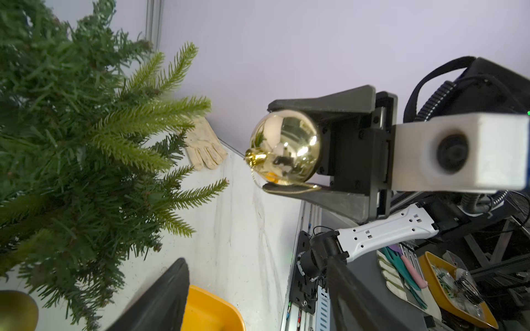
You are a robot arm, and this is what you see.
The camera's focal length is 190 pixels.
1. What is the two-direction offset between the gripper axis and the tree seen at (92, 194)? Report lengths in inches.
left by 7.1 in / down by 1.2 in
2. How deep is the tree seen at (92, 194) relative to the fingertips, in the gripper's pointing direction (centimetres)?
10.1 cm
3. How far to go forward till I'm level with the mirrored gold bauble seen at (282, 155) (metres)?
0.053 m
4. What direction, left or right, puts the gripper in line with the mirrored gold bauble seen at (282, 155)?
right
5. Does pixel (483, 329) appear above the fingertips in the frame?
no
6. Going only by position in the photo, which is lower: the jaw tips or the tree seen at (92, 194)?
the jaw tips
